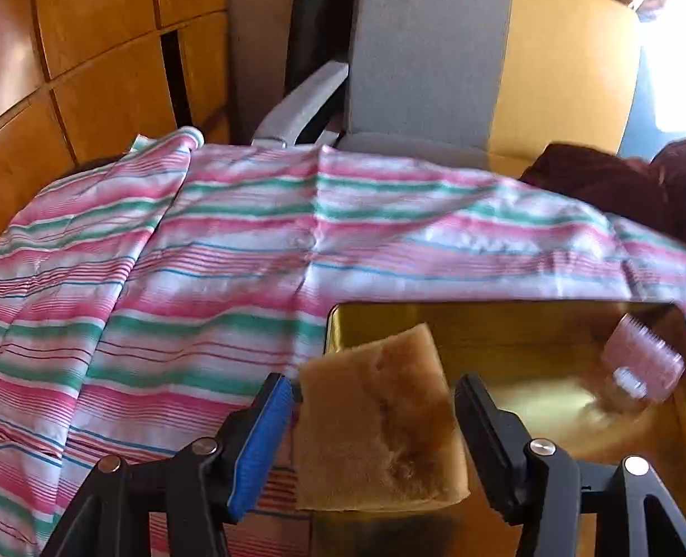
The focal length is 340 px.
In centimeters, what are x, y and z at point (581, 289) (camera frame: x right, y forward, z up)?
(20.7, 24.7, -0.8)

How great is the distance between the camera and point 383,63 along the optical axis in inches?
28.61

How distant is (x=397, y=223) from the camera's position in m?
0.303

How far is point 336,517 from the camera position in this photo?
15.4 centimetres

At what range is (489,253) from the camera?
0.276 metres

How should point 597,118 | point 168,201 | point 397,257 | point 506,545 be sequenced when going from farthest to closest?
point 597,118
point 168,201
point 397,257
point 506,545

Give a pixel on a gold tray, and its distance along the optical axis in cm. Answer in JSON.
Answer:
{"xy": [491, 311], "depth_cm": 19.0}

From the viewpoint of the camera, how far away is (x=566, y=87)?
622 mm

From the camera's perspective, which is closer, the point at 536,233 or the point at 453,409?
the point at 453,409

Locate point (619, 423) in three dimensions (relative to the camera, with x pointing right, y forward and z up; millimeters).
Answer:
(198, 170, -105)

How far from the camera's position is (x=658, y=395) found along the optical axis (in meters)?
0.147

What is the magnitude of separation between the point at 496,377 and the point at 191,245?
271mm

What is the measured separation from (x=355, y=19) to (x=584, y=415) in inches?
35.66

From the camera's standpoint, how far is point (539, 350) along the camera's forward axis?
0.213 meters

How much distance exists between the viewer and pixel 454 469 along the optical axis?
0.328 ft

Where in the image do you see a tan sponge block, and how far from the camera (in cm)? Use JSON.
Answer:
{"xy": [380, 428], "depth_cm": 11.5}

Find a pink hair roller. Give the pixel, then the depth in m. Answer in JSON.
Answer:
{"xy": [641, 361], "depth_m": 0.161}

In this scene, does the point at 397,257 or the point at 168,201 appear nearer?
the point at 397,257

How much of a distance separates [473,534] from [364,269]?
0.650 ft

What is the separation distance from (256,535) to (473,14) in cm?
96.4
